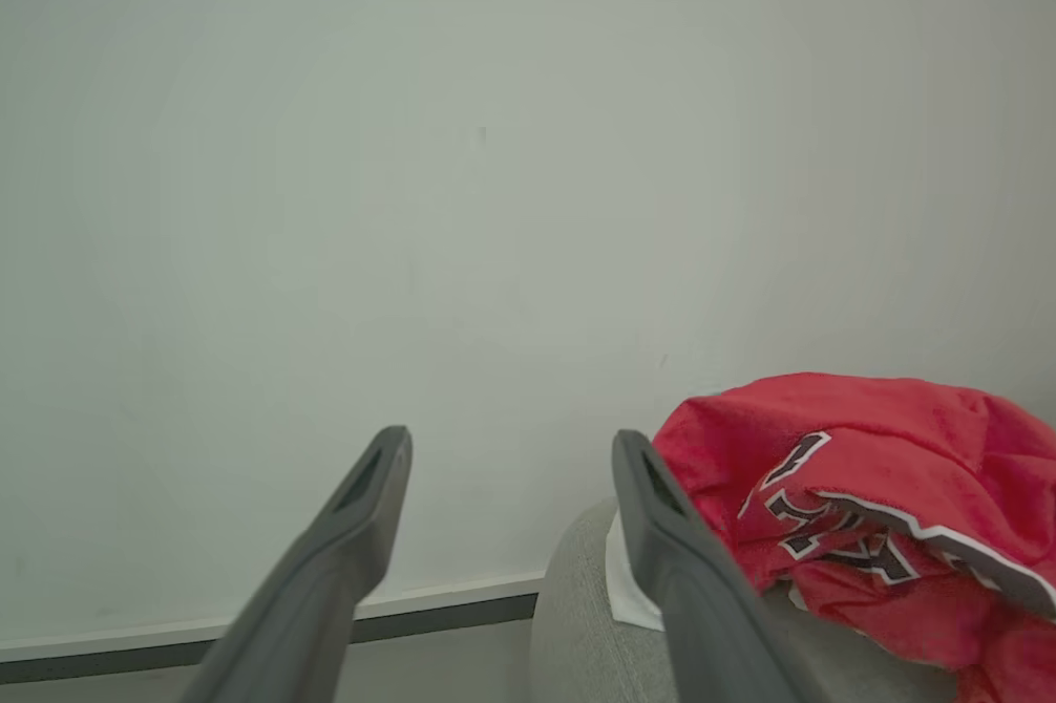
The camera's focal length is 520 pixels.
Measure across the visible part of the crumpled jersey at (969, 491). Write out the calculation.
Actual span ≈ 10.6 cm
Opposite edges: (862, 632), (1029, 414)
Apparent span = √((1029 − 862)² + (632 − 414)²) = 275 px
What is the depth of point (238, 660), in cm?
6.1
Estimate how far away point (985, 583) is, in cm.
15.5
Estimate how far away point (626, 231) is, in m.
0.524
